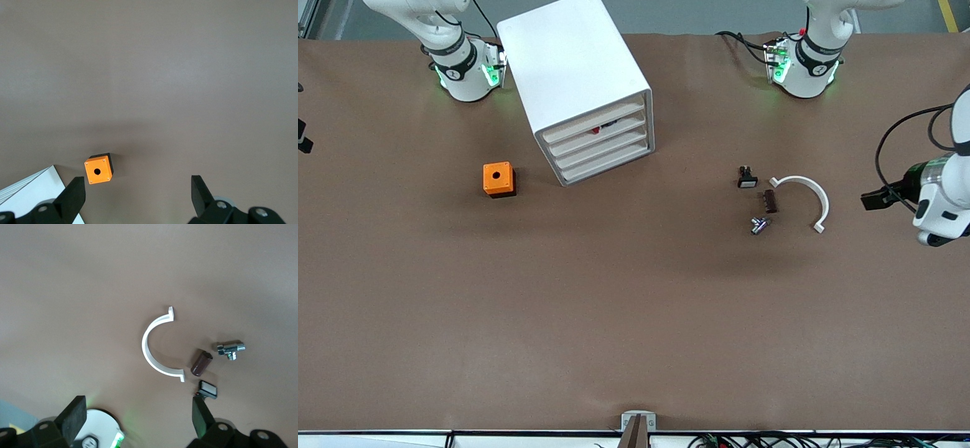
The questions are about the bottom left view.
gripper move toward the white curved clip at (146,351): 0 centimetres right, 0 centimetres up, 30 centimetres forward.
